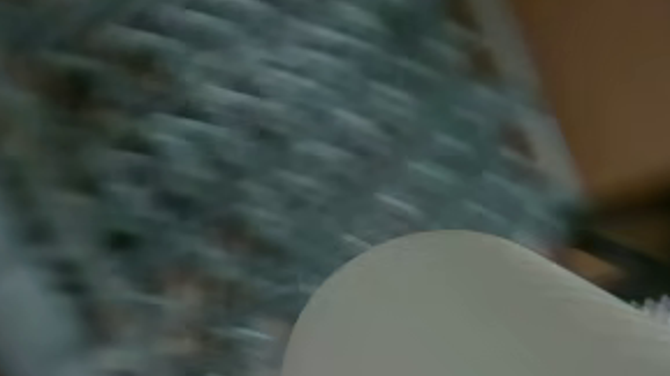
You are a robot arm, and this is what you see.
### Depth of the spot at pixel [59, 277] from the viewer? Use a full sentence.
In camera coordinates, the spot at pixel [59, 277] has a depth of 33.1 cm.

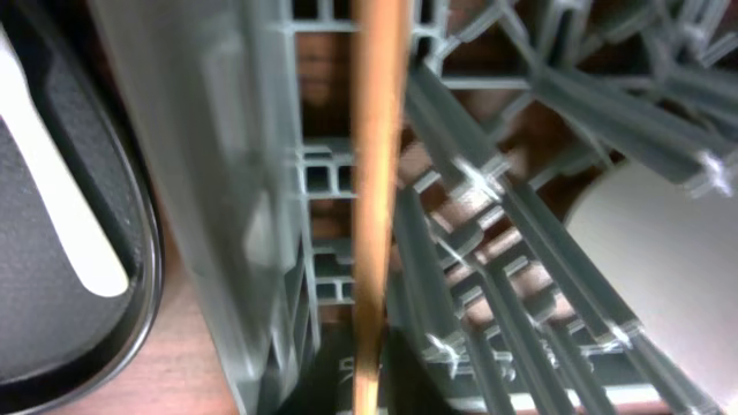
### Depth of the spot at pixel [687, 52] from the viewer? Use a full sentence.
In camera coordinates, the spot at pixel [687, 52] has a depth of 14.1 cm.

